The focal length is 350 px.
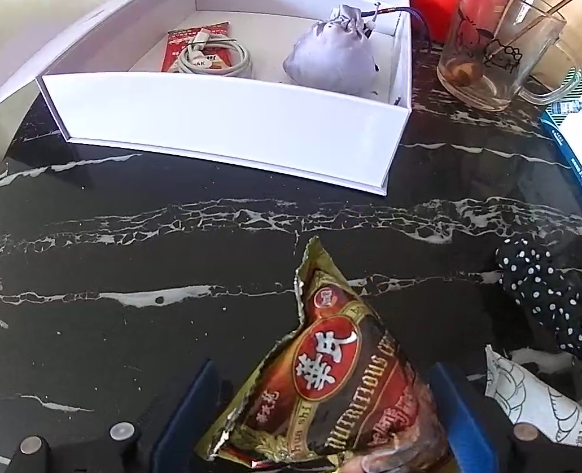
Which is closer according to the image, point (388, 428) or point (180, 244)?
point (388, 428)

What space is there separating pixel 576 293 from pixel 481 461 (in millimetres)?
118

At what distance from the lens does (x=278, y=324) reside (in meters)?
0.15

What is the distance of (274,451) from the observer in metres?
0.09

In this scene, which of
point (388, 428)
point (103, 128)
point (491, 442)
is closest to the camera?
point (491, 442)

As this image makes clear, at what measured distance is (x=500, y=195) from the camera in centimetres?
20.3

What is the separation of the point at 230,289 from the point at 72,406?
0.327 ft

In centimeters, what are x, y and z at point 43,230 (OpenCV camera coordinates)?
(-15.3, -0.7, 17.5)

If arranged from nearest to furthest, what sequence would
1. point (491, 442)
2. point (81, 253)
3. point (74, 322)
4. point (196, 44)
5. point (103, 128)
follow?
point (491, 442) < point (74, 322) < point (81, 253) < point (103, 128) < point (196, 44)

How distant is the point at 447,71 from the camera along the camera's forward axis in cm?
24.9

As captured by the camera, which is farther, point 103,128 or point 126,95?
point 103,128

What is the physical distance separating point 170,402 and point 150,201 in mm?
131

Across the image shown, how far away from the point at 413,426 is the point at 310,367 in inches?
1.42

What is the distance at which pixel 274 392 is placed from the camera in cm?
9.6

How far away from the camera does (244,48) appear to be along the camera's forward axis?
24.4 cm

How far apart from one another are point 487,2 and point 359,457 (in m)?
0.28

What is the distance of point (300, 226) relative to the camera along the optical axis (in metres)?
0.18

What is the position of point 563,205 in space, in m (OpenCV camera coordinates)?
(0.207, -0.029, 0.206)

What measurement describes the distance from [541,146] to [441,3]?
0.18 meters

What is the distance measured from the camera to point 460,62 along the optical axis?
231 mm

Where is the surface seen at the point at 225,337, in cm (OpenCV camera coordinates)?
(-3.0, 4.4, 14.9)

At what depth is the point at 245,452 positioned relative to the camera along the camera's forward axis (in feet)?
0.30

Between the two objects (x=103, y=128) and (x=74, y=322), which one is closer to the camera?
(x=74, y=322)
